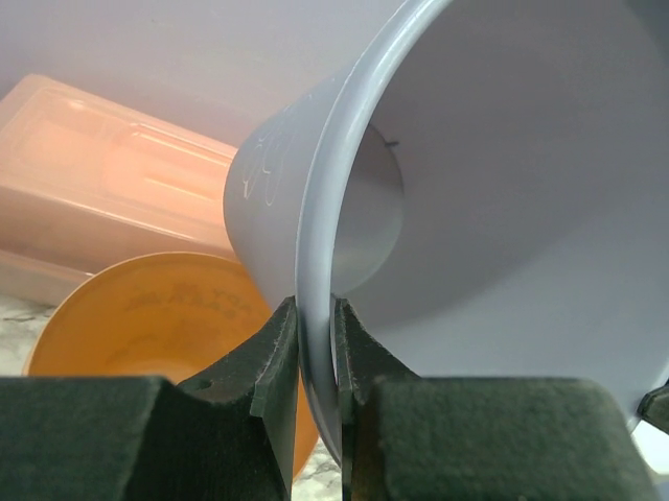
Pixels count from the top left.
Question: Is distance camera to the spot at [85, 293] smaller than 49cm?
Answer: Yes.

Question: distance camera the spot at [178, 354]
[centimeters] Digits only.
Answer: 50.0

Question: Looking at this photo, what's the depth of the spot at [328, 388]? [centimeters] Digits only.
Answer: 13.0

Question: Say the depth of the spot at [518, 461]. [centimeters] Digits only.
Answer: 2.9

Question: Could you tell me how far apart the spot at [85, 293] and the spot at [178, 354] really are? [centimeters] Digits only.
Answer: 17.1

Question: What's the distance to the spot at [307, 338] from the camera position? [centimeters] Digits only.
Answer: 12.8

